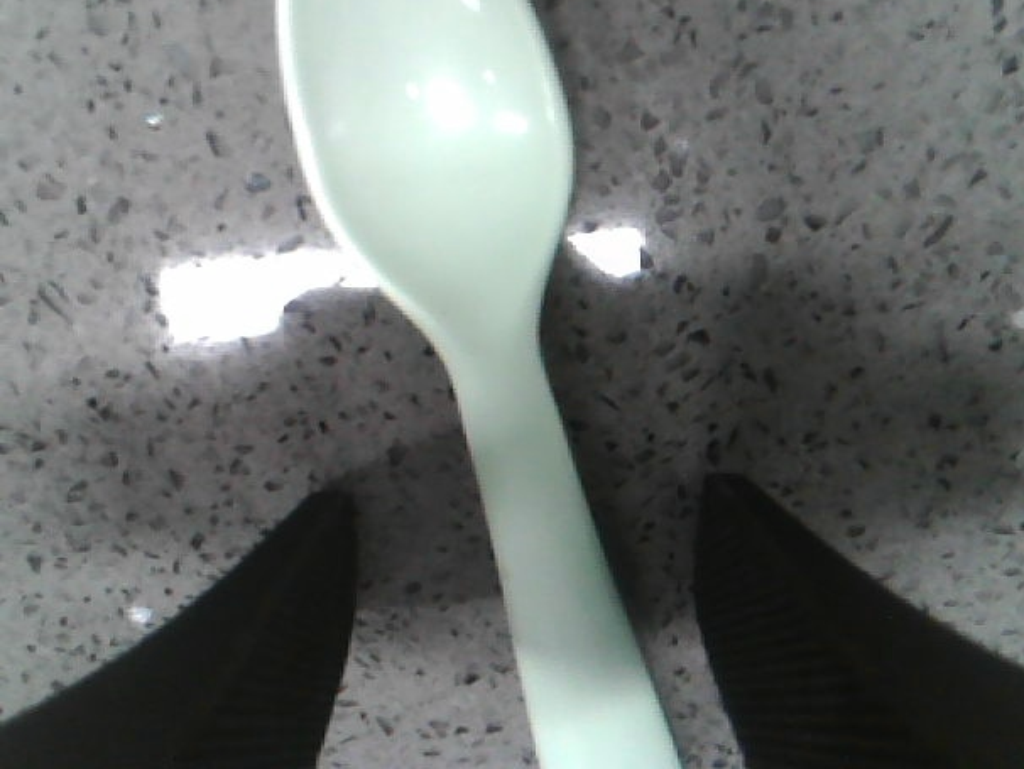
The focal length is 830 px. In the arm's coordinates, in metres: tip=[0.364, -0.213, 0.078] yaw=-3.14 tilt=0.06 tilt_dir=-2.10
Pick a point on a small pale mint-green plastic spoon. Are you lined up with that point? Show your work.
Small pale mint-green plastic spoon: at (426, 105)
Spot straight below the gripper: (526, 537)
Error right in the image ≈ -0.014 m
Error up in the image ≈ 0.061 m
Image right, in the arm's axes = (cos(yaw), sin(yaw)) = (cos(-3.14), sin(-3.14)) = (-1.000, -0.002)
Image up, in the arm's axes = (-sin(yaw), cos(yaw)) = (0.002, -1.000)
Move = error right × image right + error up × image up = -0.014 × (-1.000, -0.002) + 0.061 × (0.002, -1.000) = (0.014, -0.061) m
Target = tip + move = (0.364, -0.213) + (0.014, -0.061) = (0.378, -0.274) m
Length of the move = √(0.014² + (-0.061)²) = 0.063 m
Lined up (within 0.02 m)? 0.063 ≥ 0.02, so no
